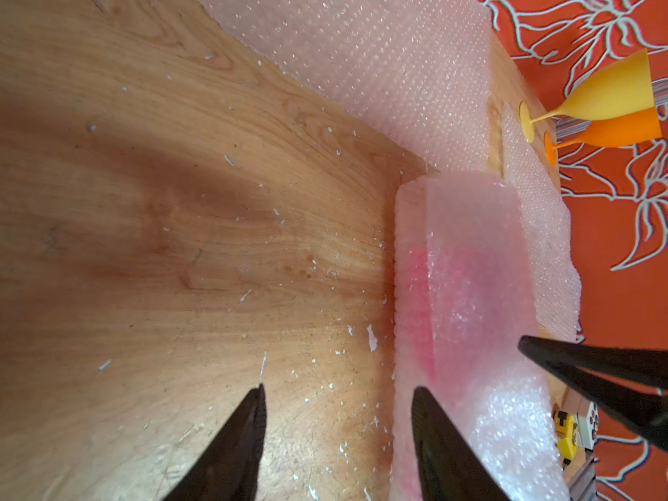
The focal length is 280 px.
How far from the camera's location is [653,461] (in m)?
0.549

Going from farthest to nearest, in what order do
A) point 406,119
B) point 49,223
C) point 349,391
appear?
point 406,119 > point 349,391 > point 49,223

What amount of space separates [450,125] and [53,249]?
367 mm

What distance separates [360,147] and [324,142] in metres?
0.039

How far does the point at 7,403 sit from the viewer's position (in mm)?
106

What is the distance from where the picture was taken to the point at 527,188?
49.0cm

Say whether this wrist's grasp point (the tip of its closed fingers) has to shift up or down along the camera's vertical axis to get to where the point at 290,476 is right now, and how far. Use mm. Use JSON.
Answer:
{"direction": "down", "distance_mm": 78}

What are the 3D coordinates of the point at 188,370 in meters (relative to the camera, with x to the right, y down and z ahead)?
(-0.073, 0.056, 0.143)

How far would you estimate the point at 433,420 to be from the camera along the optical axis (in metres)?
0.078

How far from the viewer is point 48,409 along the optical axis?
0.112 metres

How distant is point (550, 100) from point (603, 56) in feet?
0.394

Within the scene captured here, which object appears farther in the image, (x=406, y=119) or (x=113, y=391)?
(x=406, y=119)

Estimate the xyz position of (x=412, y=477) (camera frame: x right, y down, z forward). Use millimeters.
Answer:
(56, 152, 203)

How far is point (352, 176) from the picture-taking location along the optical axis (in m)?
0.226

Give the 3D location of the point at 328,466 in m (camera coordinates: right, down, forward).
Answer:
(-0.003, 0.133, 0.188)

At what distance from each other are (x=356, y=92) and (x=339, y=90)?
0.82 inches

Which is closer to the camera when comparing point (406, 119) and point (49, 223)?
point (49, 223)

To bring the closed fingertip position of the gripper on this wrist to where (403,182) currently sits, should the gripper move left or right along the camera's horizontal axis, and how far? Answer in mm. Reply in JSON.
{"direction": "right", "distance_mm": 65}

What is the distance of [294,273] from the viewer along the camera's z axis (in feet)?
0.607

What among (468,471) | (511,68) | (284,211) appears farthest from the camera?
(511,68)

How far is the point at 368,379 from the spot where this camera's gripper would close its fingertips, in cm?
13.0

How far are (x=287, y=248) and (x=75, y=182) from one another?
0.106 metres

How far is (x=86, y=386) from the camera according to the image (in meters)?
0.119

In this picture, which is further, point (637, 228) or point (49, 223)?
point (637, 228)

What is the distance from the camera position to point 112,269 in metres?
0.128

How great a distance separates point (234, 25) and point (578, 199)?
2.835ft

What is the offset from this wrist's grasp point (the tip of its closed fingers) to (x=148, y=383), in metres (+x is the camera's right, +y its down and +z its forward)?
(-0.087, 0.009, 0.036)
